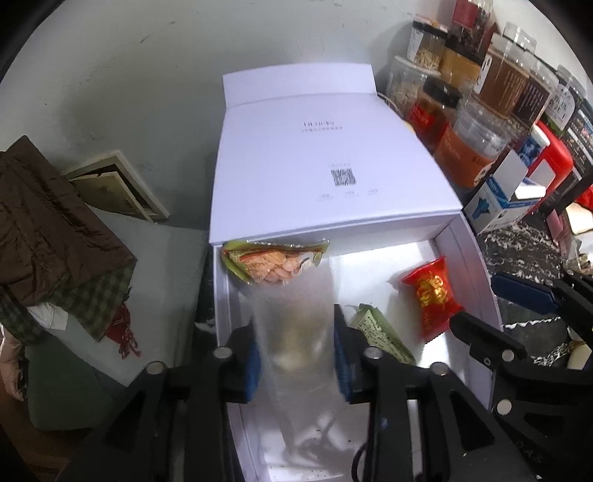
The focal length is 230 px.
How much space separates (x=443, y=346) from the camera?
173mm

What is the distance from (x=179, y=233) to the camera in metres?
0.560

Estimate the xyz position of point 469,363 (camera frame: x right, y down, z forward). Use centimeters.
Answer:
(17.5, 11.3, 15.8)

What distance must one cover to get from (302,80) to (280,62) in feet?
0.342

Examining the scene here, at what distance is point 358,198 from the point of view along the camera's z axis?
0.172m

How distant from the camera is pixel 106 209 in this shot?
63.5 cm

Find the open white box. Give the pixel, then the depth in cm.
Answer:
(463,259), 17.3 cm

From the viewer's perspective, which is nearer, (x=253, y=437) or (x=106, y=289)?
(x=253, y=437)

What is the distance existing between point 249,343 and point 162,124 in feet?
1.793

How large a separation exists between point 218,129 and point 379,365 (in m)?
0.522

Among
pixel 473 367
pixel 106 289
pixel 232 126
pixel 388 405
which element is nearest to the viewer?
pixel 388 405

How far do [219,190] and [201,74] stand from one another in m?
0.327

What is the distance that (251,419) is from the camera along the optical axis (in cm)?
14.0

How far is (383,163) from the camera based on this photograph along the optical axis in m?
0.190

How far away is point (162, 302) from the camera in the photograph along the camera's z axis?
48.7 cm

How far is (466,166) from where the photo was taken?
0.690 ft

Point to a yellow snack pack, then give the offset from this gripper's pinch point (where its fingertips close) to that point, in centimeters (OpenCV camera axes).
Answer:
(274, 261), offset (-1.4, -2.8, 2.1)

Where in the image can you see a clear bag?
(296, 326)

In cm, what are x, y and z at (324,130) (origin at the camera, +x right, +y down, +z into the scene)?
(3.0, -12.7, 21.5)

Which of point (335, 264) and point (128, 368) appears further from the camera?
point (128, 368)
